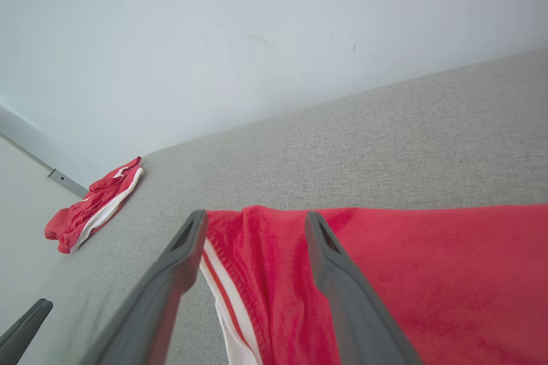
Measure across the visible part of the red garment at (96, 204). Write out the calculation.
Actual span ~ 20.0 cm
Endpoints: (57, 239), (139, 166)
Span in pixels = sqrt((139 - 57)**2 + (239 - 166)**2) = 110 px
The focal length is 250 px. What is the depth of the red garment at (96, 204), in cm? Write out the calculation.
Distance from the camera = focal length * actual span / span in pixels = 250 * 20.0 / 110 = 45.5 cm
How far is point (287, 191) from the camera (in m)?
0.273
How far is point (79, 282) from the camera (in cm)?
37.9
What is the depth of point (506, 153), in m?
0.191
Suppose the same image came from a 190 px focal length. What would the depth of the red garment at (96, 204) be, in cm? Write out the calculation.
Distance from the camera = focal length * actual span / span in pixels = 190 * 20.0 / 110 = 34.5 cm
